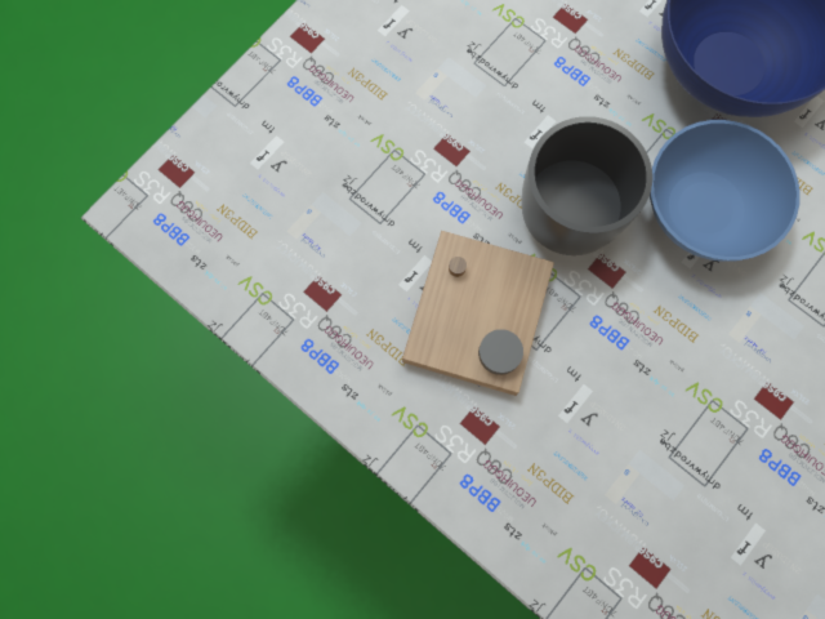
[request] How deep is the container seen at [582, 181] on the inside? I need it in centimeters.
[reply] 6.8 centimeters
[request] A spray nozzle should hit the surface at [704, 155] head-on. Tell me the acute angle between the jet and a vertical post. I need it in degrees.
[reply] 50°
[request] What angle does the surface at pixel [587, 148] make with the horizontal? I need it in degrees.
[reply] 86°
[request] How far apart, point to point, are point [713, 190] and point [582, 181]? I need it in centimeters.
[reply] 11.8 centimeters
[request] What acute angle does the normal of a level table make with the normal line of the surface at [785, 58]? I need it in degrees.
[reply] 36°
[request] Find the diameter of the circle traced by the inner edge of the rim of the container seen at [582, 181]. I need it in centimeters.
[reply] 8.9 centimeters
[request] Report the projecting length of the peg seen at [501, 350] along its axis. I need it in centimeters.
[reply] 1.3 centimeters
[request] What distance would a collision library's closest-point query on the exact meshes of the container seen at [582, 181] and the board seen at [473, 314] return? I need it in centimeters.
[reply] 1.3 centimeters
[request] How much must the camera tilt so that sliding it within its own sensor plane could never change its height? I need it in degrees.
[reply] 13°
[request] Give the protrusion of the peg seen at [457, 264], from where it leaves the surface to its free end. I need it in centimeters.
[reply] 1.1 centimeters
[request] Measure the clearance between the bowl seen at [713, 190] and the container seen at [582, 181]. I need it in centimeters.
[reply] 0.6 centimeters
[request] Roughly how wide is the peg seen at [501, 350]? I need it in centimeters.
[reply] 3.6 centimeters
